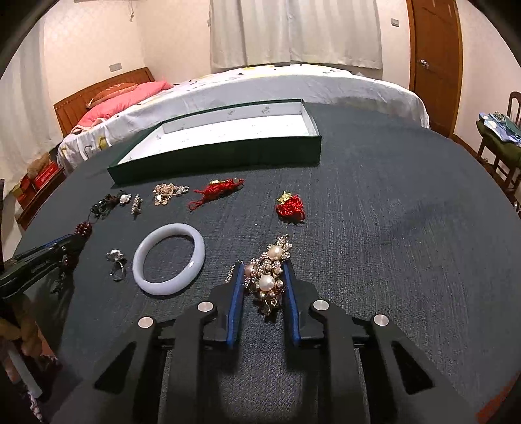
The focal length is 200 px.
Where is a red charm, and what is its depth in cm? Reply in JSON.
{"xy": [290, 209], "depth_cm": 16.3}
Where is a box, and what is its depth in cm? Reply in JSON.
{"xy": [227, 143], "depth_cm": 21.9}
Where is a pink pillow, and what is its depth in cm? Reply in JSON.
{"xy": [118, 103], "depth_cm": 92.1}
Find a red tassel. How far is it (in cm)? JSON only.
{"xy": [218, 189], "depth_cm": 19.7}
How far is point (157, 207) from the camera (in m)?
0.206
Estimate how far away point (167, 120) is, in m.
0.386
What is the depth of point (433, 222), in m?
0.141
